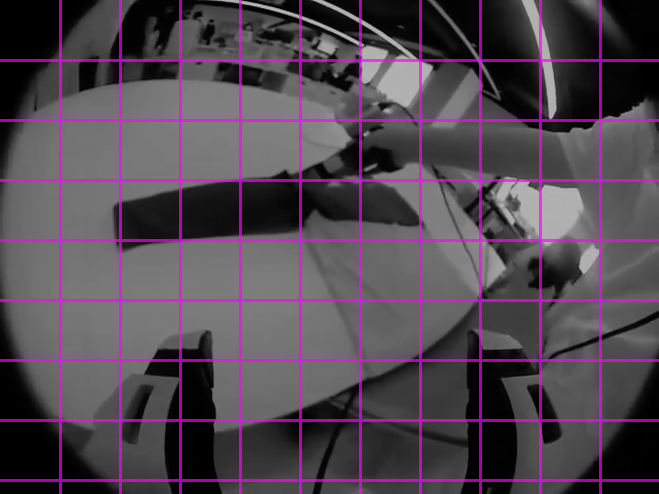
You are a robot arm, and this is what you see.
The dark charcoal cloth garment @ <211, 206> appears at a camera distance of 28 centimeters.
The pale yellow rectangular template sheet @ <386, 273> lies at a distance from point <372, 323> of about 11 centimeters.
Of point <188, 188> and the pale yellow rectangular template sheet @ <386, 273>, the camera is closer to point <188, 188>.
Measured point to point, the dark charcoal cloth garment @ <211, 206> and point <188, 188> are 6 centimeters apart.
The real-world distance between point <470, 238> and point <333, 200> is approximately 58 centimeters.
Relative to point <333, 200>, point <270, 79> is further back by 176 centimeters.
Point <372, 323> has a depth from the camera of 28 centimeters.
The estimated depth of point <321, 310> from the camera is 26 centimeters.
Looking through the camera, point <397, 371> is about 25 centimeters away.
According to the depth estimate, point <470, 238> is 71 centimeters from the camera.
